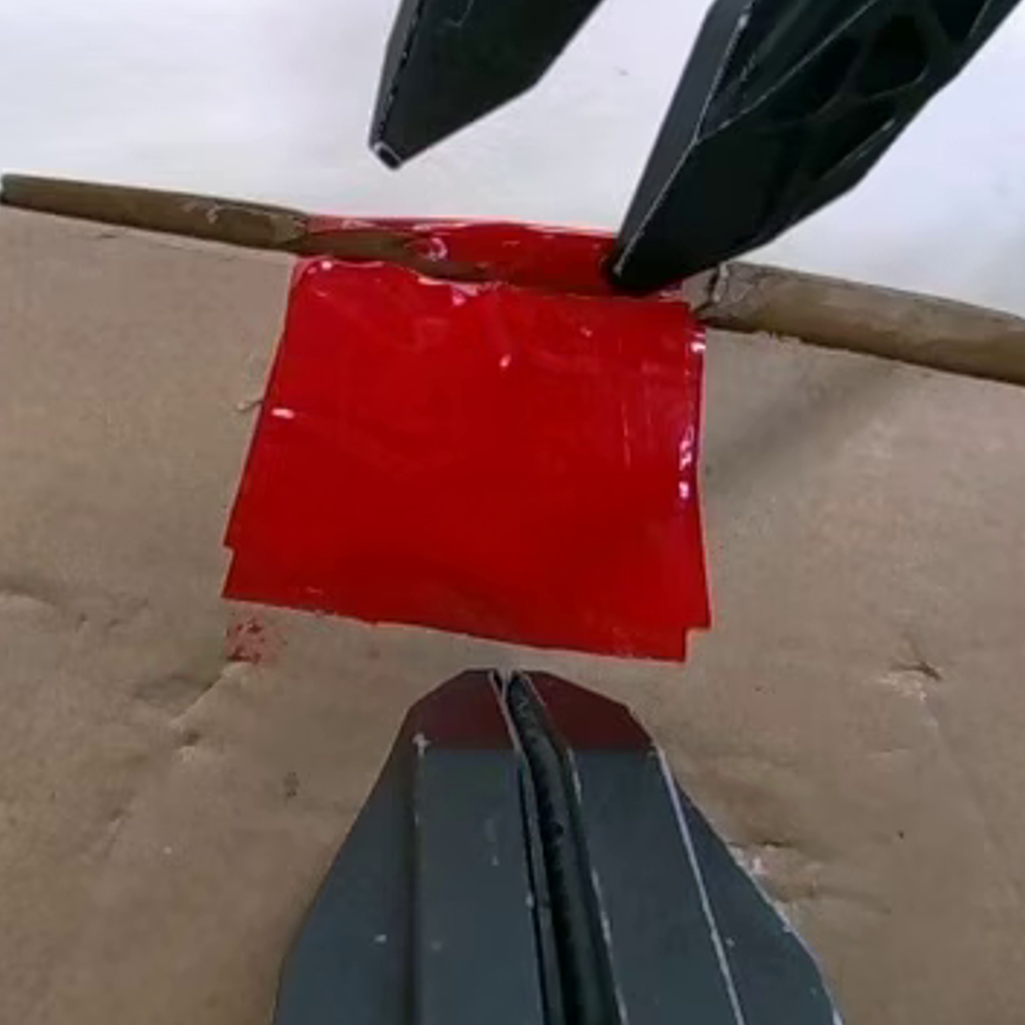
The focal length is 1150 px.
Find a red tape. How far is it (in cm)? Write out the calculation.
Pixel: (474, 451)
Edges: (258, 429), (695, 484)
Apparent size = √((695 − 258)² + (484 − 429)²) = 440 px
Actual size ≈ 4.6 cm
Depth = focal length × actual size ÷ apparent size = 1150 × 4.6 ÷ 440 = 12.0 cm
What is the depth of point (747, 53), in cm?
12.4
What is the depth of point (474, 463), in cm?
12.0
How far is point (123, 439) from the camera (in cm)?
12.0
